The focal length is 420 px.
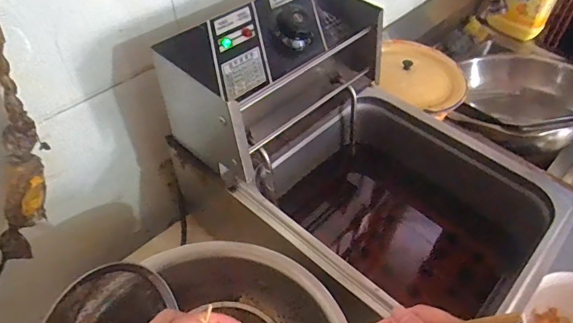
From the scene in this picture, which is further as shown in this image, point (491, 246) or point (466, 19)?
point (466, 19)

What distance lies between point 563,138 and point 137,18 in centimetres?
79.9

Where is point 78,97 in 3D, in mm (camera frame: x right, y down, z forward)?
(-230, -71, 490)

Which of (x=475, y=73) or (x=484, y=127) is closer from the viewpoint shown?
(x=484, y=127)

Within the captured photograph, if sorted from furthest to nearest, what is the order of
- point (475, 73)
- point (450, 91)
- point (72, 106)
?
1. point (475, 73)
2. point (450, 91)
3. point (72, 106)

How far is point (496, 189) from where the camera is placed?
527mm

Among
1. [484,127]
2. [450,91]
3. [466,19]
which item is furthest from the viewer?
[466,19]

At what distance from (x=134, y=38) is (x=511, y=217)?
1.673 feet

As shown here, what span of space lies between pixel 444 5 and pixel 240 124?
1.04m

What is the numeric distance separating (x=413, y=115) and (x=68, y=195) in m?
0.47

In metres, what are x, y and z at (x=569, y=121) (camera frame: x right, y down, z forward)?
(0.558, -0.078, 0.794)

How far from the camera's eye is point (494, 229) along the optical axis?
0.55 meters

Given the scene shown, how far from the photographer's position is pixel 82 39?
463mm

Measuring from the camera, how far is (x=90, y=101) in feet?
1.66

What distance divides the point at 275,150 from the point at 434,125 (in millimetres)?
222

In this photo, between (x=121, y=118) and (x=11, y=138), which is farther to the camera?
(x=121, y=118)

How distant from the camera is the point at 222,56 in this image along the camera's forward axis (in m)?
0.47

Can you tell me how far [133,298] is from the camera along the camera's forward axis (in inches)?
16.71

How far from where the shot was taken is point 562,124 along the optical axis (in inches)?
31.61

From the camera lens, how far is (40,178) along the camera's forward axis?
1.524 feet

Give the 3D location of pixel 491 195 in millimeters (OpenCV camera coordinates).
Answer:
(270, 44, 536)

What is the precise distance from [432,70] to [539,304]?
43.6cm

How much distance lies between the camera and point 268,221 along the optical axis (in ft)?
1.52
